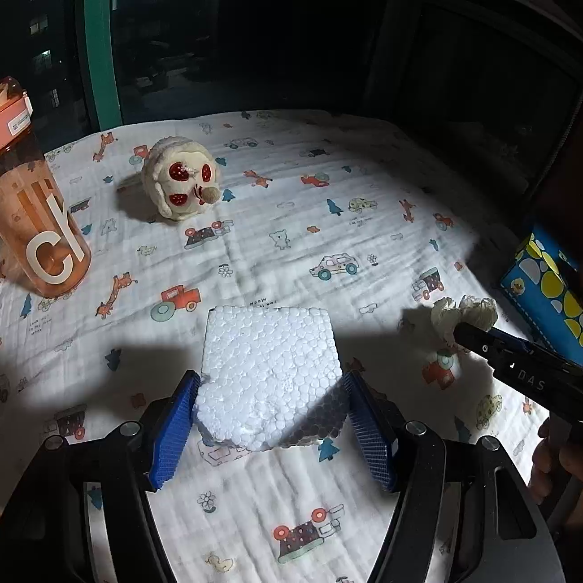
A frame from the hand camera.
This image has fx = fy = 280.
Q: Before I do anything, I need to know how wide the white styrofoam block is. Roughly is fine.
A: 6 cm
Q: Between the cream plush toy seen at column 181, row 184 and the patterned cloth seen at column 271, row 224, how far is it? Roughly is fine.
A: 11 cm
Q: For this photo, is the cream plush toy or the patterned cloth closer to the camera?
A: The cream plush toy
Q: depth of the white styrofoam block
Roughly is fine.
A: 11 cm
